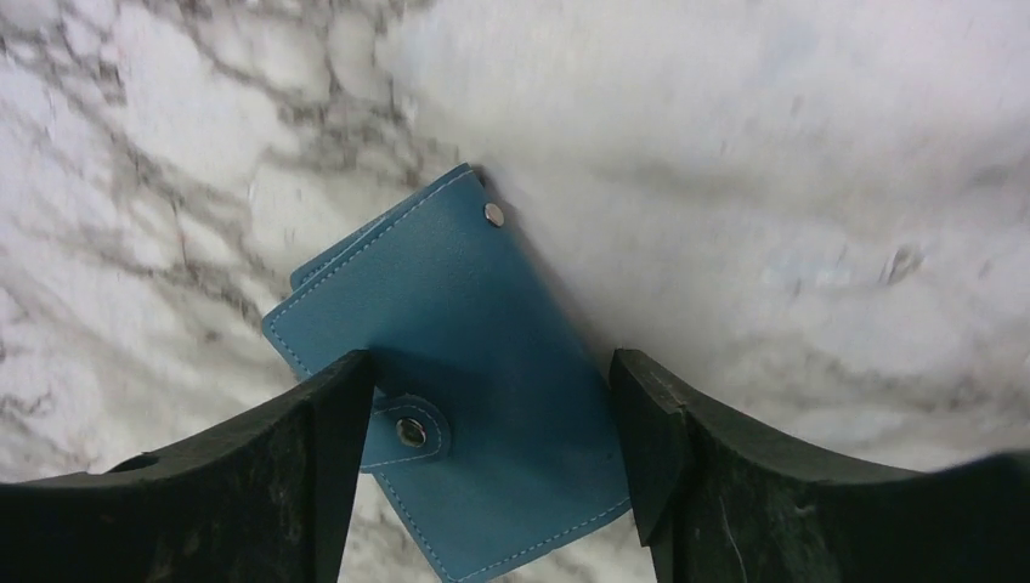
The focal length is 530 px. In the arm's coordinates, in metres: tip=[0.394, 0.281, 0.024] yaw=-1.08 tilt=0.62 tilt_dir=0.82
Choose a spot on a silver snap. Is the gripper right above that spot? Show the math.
Silver snap: pixel (409, 428)
Going straight down, the gripper lands at: (494, 359)
Offset right in the picture ≈ -0.022 m
Offset up in the picture ≈ -0.019 m
Picture right, in the arm's axes = (cos(yaw), sin(yaw)) = (cos(-1.08), sin(-1.08)) = (0.471, -0.882)
Picture up, in the arm's axes = (-sin(yaw), cos(yaw)) = (0.882, 0.471)
Move = offset right * picture right + offset up * picture up = -0.022 * (0.471, -0.882) + (-0.019) * (0.882, 0.471) = (-0.027, 0.010) m
Target = tip + move = (0.394, 0.281) + (-0.027, 0.010) = (0.367, 0.291) m
Length of the move = sqrt((-0.027)^2 + 0.010^2) = 0.029 m
Lined up (within 0.02 m)? 0.029 >= 0.02, so no
